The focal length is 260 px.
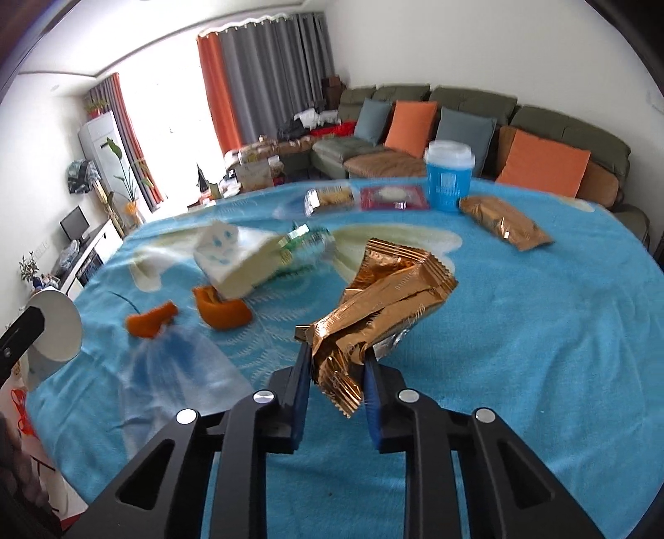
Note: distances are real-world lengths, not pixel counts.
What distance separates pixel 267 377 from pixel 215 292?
8.4 cm

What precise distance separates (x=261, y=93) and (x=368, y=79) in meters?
1.510

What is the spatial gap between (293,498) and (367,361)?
0.275ft

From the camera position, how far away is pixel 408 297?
0.118 metres

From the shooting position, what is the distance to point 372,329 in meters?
0.109

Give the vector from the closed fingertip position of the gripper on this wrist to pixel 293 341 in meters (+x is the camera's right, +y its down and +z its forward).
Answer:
(-0.029, 0.001, 0.040)

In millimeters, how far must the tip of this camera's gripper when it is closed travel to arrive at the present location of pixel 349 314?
29

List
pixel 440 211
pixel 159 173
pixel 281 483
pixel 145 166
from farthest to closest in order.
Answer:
pixel 159 173, pixel 145 166, pixel 440 211, pixel 281 483

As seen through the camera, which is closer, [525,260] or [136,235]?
[525,260]

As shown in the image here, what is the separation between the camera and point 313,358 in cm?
10.8

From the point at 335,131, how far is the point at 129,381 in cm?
257.7

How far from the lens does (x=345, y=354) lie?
4.08 inches

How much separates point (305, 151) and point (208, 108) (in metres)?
1.897

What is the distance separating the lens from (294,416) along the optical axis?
72 millimetres

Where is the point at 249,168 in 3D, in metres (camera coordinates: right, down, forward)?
(-0.385, -0.535, 1.012)

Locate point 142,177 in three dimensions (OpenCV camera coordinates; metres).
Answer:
(-2.672, -1.525, 2.524)

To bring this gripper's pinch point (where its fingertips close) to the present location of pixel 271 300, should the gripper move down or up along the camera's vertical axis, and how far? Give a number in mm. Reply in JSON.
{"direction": "up", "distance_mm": 25}

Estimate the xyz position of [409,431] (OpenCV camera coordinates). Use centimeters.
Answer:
(2.2, 4.3, 6.4)

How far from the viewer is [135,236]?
372 millimetres

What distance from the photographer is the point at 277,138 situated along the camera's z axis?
8.203 ft

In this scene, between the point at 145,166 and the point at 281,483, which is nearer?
the point at 281,483

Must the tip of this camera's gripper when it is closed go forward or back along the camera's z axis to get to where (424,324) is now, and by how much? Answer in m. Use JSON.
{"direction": "forward", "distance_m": 0.033}

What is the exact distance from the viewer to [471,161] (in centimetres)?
22.2

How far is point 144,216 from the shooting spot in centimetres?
264.4

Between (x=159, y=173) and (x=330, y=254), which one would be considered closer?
(x=330, y=254)

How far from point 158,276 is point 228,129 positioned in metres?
3.593

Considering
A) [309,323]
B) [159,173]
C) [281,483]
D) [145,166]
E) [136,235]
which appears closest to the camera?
[281,483]
